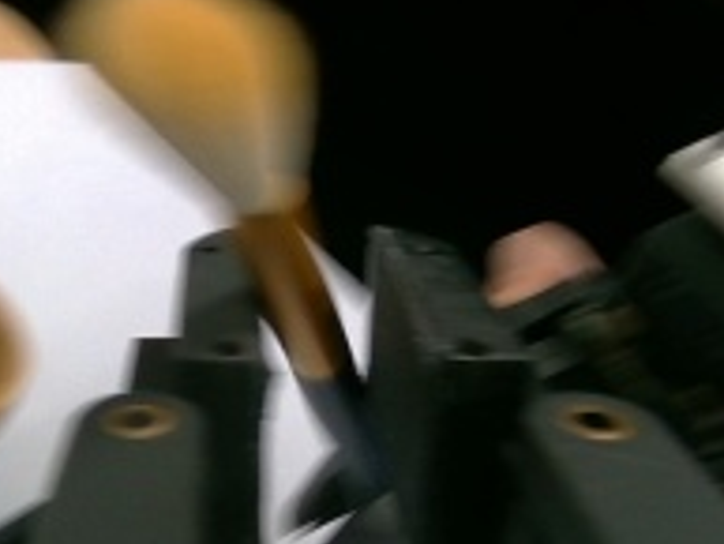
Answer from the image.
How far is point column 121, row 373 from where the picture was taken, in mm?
Roughly 335 mm
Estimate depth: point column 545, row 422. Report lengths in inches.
Roughly 3.0 in
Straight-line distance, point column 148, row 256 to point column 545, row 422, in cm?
Roughly 36.5 cm
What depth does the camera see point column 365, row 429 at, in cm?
Roughly 10.0 cm
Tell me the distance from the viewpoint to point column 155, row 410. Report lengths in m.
Roughly 0.072 m
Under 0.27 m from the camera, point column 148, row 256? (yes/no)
No
